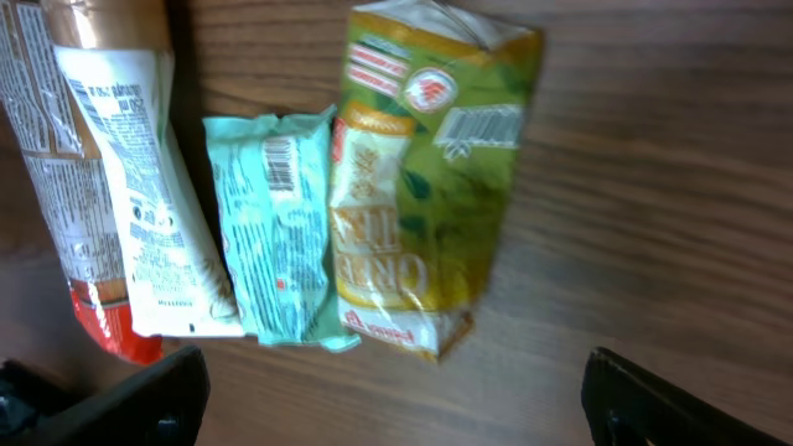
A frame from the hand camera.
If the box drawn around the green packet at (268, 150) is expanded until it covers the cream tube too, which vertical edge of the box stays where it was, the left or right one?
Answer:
Right.
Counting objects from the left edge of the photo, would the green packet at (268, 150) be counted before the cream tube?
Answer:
No.
